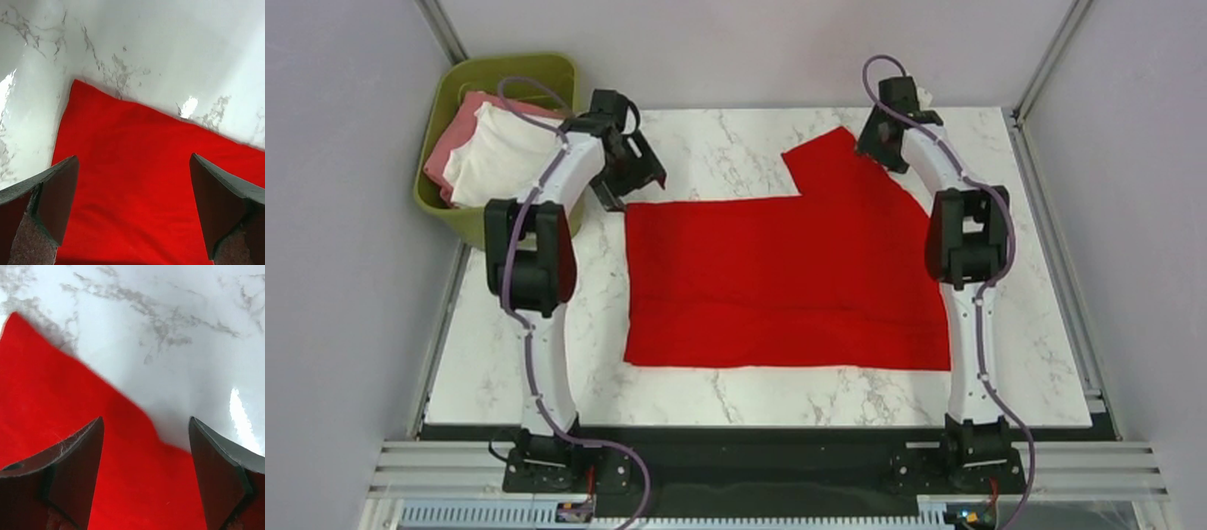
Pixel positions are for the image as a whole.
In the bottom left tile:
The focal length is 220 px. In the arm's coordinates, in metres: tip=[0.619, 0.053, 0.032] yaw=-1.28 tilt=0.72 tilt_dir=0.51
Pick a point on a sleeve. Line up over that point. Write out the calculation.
Sleeve: pixel (53, 404)
Going straight down, the gripper lands at: (148, 420)
Gap right in the image ≈ -0.070 m
Gap up in the image ≈ 0.010 m
Image right, in the arm's axes = (cos(yaw), sin(yaw)) = (cos(-1.28), sin(-1.28)) = (0.287, -0.958)
Image up, in the arm's axes = (-sin(yaw), cos(yaw)) = (0.958, 0.287)
Move = gap right × image right + gap up × image up = -0.070 × (0.287, -0.958) + 0.010 × (0.958, 0.287) = (-0.011, 0.070) m
New position = tip + move = (0.619, 0.053) + (-0.011, 0.070) = (0.608, 0.123) m
Distance to move = √((-0.011)² + 0.070²) = 0.071 m
Lined up to begin with (within 0.02 m)? 0.071 ≥ 0.02, so no
